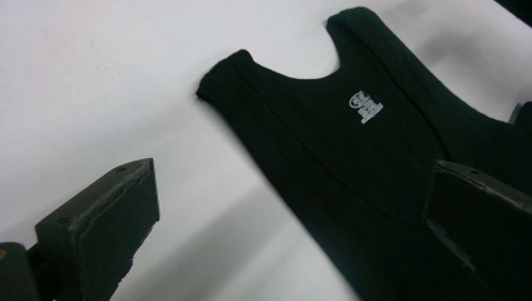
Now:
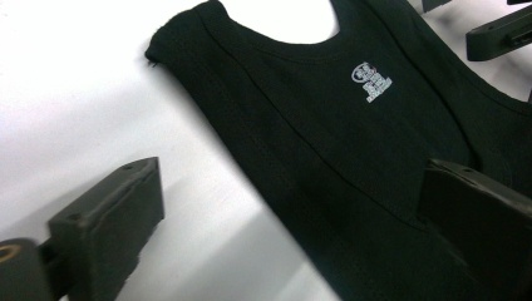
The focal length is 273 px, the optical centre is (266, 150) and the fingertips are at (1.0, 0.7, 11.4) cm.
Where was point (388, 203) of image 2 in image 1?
[375, 201]
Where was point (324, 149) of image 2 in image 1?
[325, 160]
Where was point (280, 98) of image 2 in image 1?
[292, 122]
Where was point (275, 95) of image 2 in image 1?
[288, 120]
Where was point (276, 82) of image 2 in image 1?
[289, 110]
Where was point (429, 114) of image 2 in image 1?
[414, 132]
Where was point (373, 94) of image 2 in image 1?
[366, 117]
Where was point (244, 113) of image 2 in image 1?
[266, 134]
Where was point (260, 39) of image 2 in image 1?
[277, 77]
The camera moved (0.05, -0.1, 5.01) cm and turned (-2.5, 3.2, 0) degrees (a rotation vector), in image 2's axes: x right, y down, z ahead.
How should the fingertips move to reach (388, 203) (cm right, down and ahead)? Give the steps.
In image 1: (375, 201)
Lens distortion: small
Corrected for the turn = (375, 201) rotated by (2.5, -3.2, 0) degrees = (357, 188)
Parallax in x = 357 - 388 = -31 px
Pixels from centre = 357 - 266 = 91 px
Depth = (focal length * move right - pixels from centre * move ahead) / parallax = (273 * 0.05 - 91 * 5.01) / (-31) = (13.65 - 455.91) / (-31) = -442.26 / (-31) = 14.3 cm
Right of the camera = (x - centre x) * depth / focal length = (388 - 266) * 14.3 / 273 = 6.4 cm
Down from the camera = (y - centre y) * depth / focal length = (203 - 150) * 14.3 / 273 = 2.8 cm
From the fingertips = (right, down, depth) - fingertips = (6.4, 2.8, 14.3) - (1.0, 0.7, 11.4) = (5.4, 2.1, 2.9) cm
Would the fingertips close on that exact spot? no
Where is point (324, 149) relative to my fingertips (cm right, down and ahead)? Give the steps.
In image 1: (325, 160)
Lens distortion: small
Corrected for the turn = (325, 160) rotated by (2.5, -3.2, 0) degrees = (309, 148)
Parallax in x = 309 - 324 = -15 px
Pixels from centre = 309 - 266 = 43 px
Depth = (focal length * move right - pixels from centre * move ahead) / parallax = (273 * 0.05 - 43 * 5.01) / (-15) = (13.65 - 215.43) / (-15) = -201.78 / (-15) = 13.5 cm
Right of the camera = (x - centre x) * depth / focal length = (324 - 266) * 13.5 / 273 = 2.9 cm
Down from the camera = (y - centre y) * depth / focal length = (149 - 150) * 13.5 / 273 = 0.0 cm
From the fingertips = (right, down, depth) - fingertips = (2.9, 0.0, 13.5) - (1.0, 0.7, 11.4) = (1.9, -0.7, 2.1) cm
Would the fingertips close on that exact spot? no
